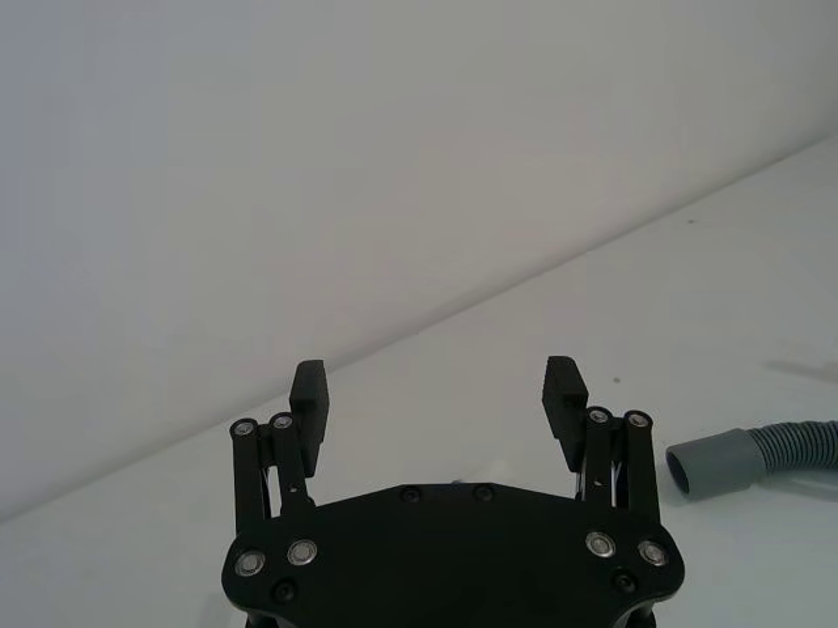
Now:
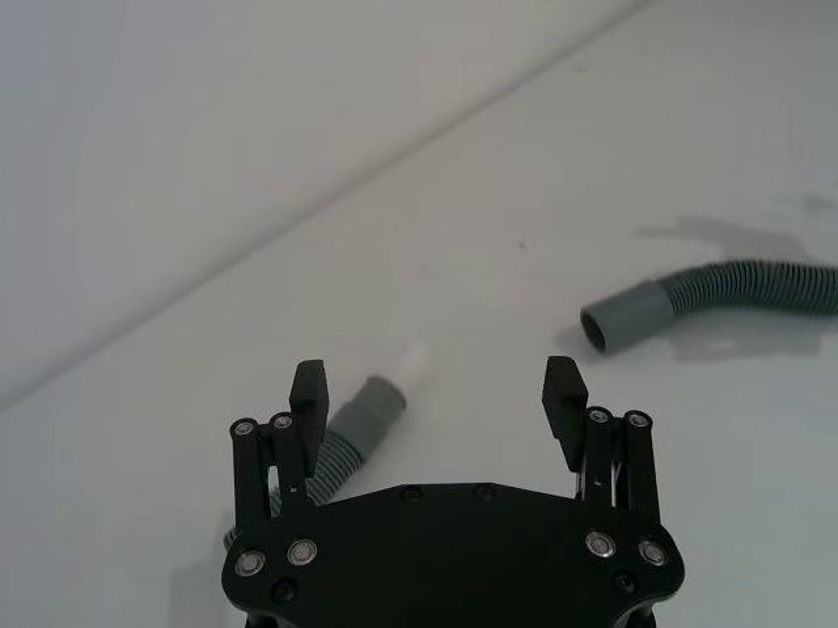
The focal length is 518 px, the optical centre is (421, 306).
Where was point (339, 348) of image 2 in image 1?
[431, 428]
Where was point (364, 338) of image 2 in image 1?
[455, 421]
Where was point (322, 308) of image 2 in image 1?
[420, 389]
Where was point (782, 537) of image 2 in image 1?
out of view
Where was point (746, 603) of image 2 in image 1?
out of view
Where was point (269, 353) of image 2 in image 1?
[366, 425]
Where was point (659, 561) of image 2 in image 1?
on the gripper
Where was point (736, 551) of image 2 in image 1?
out of view
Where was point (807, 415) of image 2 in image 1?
out of view
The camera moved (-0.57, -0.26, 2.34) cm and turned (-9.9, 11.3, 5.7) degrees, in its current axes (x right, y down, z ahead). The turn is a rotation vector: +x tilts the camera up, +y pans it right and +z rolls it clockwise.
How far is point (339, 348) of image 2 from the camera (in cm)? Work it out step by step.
Match in image 1: (431, 428)
Lens distortion: small
With the camera's turn undone = (431, 428) rotated by (9.9, -11.3, -5.7) degrees = (336, 341)
Shift in y = 341 - 348 = -7 px, too small to triangulate
Depth ~ 32.6 cm
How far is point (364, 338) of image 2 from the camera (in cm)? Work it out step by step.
Match in image 1: (455, 421)
Lens distortion: small
With the camera's turn undone = (455, 421) rotated by (9.9, -11.3, -5.7) degrees = (359, 331)
Shift in y = 331 - 338 = -7 px, too small to triangulate
Depth ~ 33.1 cm
